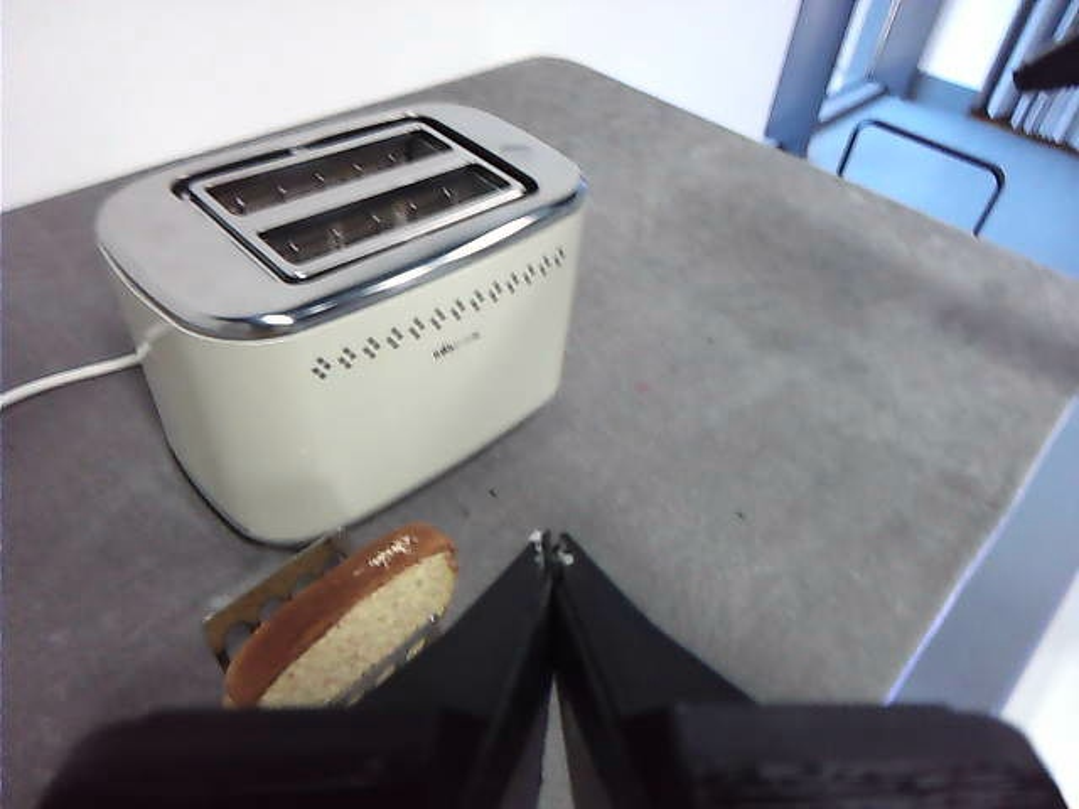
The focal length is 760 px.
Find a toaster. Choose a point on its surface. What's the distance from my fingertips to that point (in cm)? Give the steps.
Where the fingertips would meet: pixel (551, 559), depth ≈ 13.3 cm
Toaster: pixel (346, 290), depth ≈ 34.8 cm
Ahead = object depth − fingertip depth = 34.8 − 13.3 = 21.5 cm
Right of the fingertips ≈ -9.3 cm
Down from the fingertips ≈ -7.9 cm
Total distance = √(ahead² + right² + down²) = √(21.5² + (-9.3)² + (-7.9)²) = 24.7 cm
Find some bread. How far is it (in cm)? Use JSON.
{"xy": [361, 610], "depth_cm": 28.4}
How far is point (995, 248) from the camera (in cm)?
80.0
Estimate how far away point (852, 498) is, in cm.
52.9
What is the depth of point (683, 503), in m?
0.51
